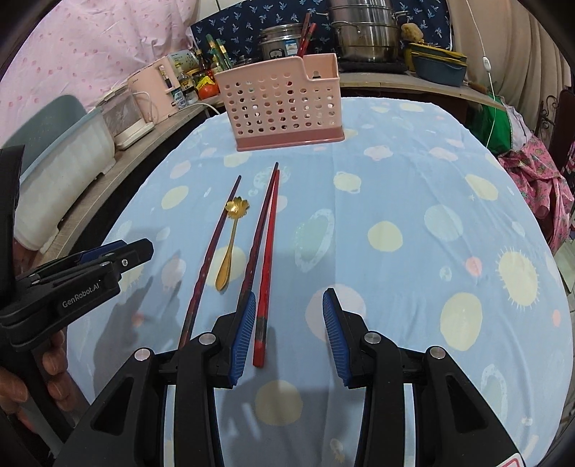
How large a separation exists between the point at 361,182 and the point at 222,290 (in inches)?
7.58

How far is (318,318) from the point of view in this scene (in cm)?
16.2

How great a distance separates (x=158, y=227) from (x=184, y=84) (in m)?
0.980

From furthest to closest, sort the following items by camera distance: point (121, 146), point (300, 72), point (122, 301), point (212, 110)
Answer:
point (212, 110), point (121, 146), point (300, 72), point (122, 301)

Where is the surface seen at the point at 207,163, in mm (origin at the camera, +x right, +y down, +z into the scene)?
(-143, -136, 354)

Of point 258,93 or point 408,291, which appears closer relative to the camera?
point 408,291

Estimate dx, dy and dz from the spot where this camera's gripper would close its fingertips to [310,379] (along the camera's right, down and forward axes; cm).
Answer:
(1.4, 5.9, 0.4)

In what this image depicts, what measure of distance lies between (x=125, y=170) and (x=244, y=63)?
0.946m

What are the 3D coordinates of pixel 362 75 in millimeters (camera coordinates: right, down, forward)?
(257, -584, 594)

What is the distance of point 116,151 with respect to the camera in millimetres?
565

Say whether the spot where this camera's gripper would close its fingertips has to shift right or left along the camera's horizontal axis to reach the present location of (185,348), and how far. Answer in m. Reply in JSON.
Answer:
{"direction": "left", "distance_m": 0.039}

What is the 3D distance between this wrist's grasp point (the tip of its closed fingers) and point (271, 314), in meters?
0.050

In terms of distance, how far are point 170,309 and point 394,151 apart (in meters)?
0.345

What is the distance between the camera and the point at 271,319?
168 millimetres

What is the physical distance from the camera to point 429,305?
0.146 metres

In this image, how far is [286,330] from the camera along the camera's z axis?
0.527 feet

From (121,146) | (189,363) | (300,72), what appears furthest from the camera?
(121,146)

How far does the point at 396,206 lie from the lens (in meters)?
0.215

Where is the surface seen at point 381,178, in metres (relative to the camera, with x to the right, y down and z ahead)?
(0.111, -0.076, 0.245)

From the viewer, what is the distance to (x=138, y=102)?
55.9 centimetres

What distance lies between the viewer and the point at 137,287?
0.215 m

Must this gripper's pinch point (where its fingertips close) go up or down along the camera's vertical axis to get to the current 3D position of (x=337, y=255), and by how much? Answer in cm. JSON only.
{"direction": "up", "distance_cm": 2.4}

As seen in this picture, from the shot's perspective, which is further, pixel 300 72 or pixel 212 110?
pixel 212 110

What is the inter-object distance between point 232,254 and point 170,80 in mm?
783

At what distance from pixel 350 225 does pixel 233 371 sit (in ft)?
0.578

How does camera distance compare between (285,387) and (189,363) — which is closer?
(189,363)

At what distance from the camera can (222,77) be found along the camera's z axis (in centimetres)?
25.9
